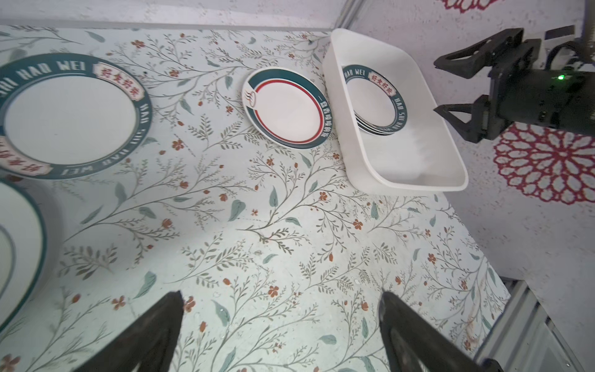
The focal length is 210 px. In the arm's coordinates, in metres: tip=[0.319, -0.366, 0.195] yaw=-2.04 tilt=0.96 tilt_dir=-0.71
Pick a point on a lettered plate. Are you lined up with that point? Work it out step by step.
Lettered plate: at (70, 115)
Where the gripper would land if it went straight down: (233, 295)
Error right in the image: about -0.229 m
Error up in the image: about 0.197 m
Image right, in the arm's axes = (cos(yaw), sin(yaw)) = (cos(-2.04), sin(-2.04)) = (-0.452, -0.892)
Image up, in the arm's axes = (-sin(yaw), cos(yaw)) = (0.892, -0.452)
Move = error right * image right + error up * image up = -0.229 * (-0.452, -0.892) + 0.197 * (0.892, -0.452) = (0.279, 0.115) m
Target = tip + move = (0.319, -0.366) + (0.279, 0.115) = (0.598, -0.251) m
Distance to move = sqrt(0.279^2 + 0.115^2) = 0.302 m
Lined up (within 0.02 m)? 0.302 >= 0.02, so no
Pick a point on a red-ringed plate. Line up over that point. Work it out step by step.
Red-ringed plate: at (284, 108)
Where the gripper would land if it went straight down: (233, 295)
Error right in the image: about 0.065 m
Error up in the image: about 0.297 m
Image right, in the arm's axes = (cos(yaw), sin(yaw)) = (cos(-2.04), sin(-2.04)) = (-0.452, -0.892)
Image up, in the arm's axes = (-sin(yaw), cos(yaw)) = (0.892, -0.452)
Move = error right * image right + error up * image up = 0.065 * (-0.452, -0.892) + 0.297 * (0.892, -0.452) = (0.236, -0.192) m
Target = tip + move = (0.319, -0.366) + (0.236, -0.192) = (0.555, -0.558) m
Distance to move = sqrt(0.236^2 + (-0.192)^2) = 0.304 m
Lined up before moving (within 0.02 m)? 0.304 >= 0.02, so no
